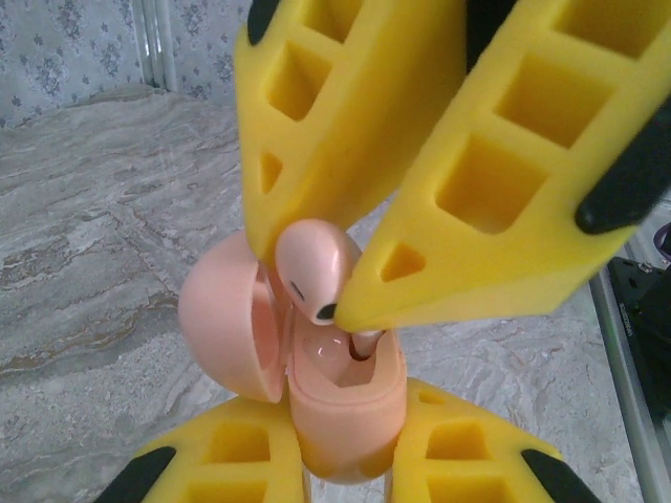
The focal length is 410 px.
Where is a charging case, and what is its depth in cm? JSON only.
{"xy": [346, 410], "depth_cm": 6.1}
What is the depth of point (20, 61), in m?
0.525
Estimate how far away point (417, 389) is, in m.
0.080
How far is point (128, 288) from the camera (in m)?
0.332
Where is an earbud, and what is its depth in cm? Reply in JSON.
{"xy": [316, 263], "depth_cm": 6.0}
